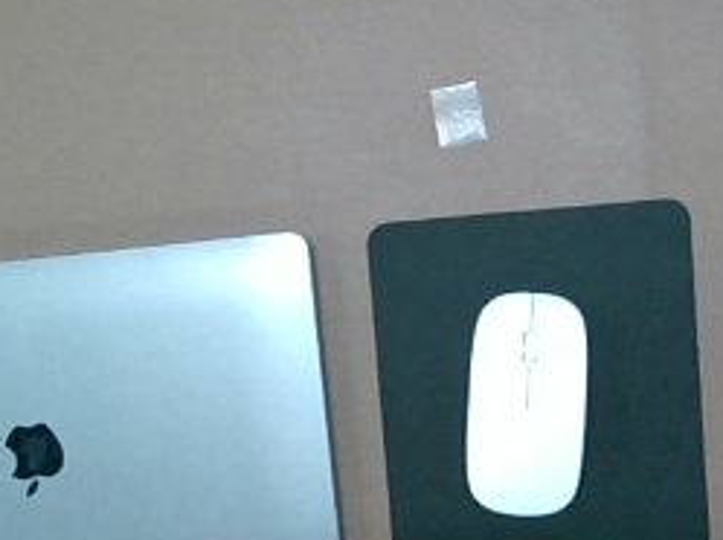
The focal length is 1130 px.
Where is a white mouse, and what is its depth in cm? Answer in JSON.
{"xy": [529, 367], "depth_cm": 56.3}
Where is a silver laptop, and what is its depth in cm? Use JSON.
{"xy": [45, 460], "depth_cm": 57.9}
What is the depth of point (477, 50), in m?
0.560
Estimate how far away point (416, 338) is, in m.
0.574
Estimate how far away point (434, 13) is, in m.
0.559
